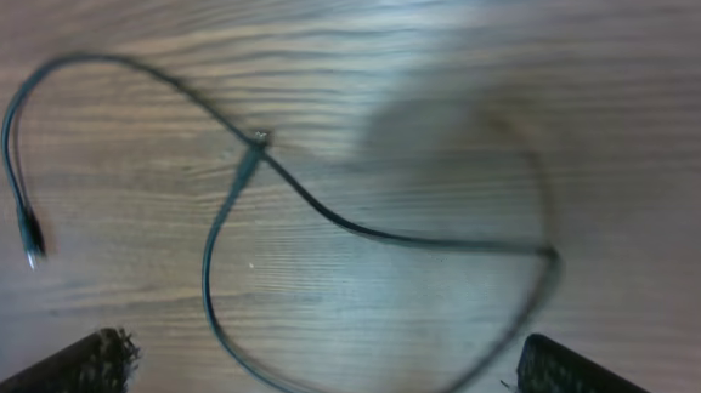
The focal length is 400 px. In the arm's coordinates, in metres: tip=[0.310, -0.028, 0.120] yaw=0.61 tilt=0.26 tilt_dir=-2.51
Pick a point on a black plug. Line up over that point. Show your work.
Black plug: pixel (29, 226)
Where the gripper would land: (393, 176)
Offset right in the picture ≈ -0.274 m
Offset up in the picture ≈ -0.069 m
Picture right, in the arm's axes = (cos(yaw), sin(yaw)) = (cos(0.61), sin(0.61)) = (0.820, 0.573)
Picture up, in the arm's axes = (-sin(yaw), cos(yaw)) = (-0.573, 0.820)
Move = offset right × picture right + offset up × picture up = -0.274 × (0.820, 0.573) + (-0.069) × (-0.573, 0.820) = (-0.185, -0.214) m
Target = tip + move = (0.310, -0.028) + (-0.185, -0.214) = (0.125, -0.242) m
Length of the move = √((-0.185)² + (-0.214)²) = 0.283 m
Lined up already (within 0.02 m)? 0.283 ≥ 0.02, so no
